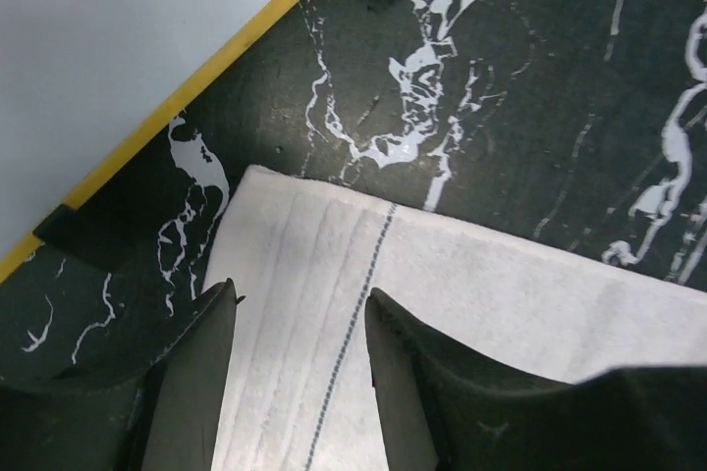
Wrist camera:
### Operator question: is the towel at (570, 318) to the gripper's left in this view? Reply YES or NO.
NO

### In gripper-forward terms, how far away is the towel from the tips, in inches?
1.1 inches

